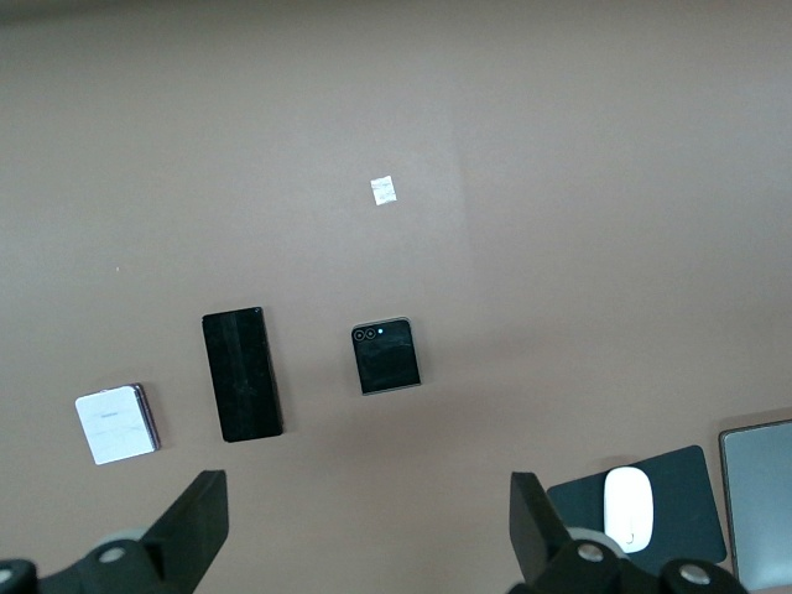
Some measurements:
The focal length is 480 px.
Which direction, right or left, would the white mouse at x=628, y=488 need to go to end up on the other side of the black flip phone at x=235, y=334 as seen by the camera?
left
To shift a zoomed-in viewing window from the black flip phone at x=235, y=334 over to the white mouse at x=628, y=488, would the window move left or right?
right
